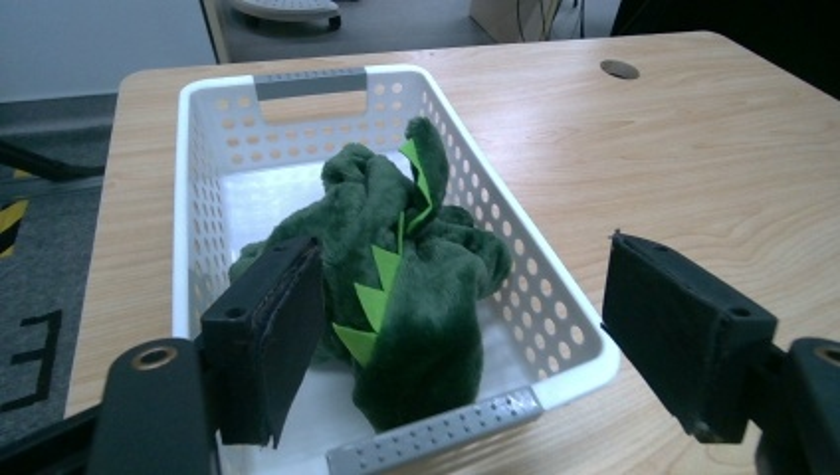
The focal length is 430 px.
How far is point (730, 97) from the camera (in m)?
0.51
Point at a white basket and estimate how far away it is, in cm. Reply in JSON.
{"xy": [252, 161], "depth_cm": 32.9}
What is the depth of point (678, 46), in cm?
60.1
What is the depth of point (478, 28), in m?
1.81
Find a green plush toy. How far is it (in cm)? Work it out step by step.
Pixel: (415, 264)
Endpoints: (325, 195), (482, 358)
Apparent size = √((482 - 325)² + (358 - 195)²) = 226 px
Actual size ≈ 10.0 cm
Distance = focal length · actual size / apparent size = 430 · 10.0 / 226 = 19.0 cm
